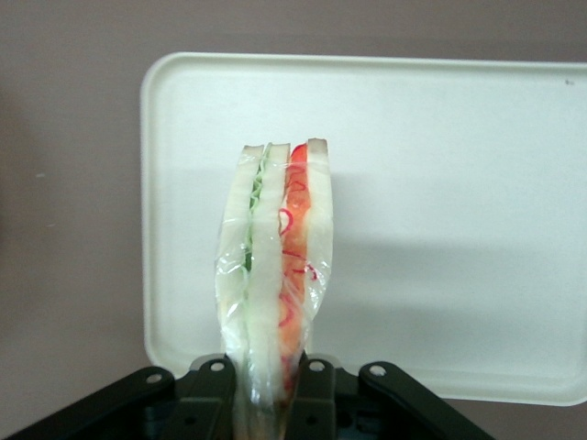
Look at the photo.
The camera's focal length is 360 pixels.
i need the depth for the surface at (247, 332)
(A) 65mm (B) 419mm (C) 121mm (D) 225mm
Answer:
C
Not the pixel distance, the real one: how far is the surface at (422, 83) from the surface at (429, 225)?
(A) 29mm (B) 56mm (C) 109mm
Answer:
C
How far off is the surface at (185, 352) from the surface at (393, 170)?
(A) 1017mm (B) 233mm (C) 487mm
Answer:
B
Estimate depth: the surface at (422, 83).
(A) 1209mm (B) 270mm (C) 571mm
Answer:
B
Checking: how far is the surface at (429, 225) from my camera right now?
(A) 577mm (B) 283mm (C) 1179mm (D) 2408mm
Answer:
B
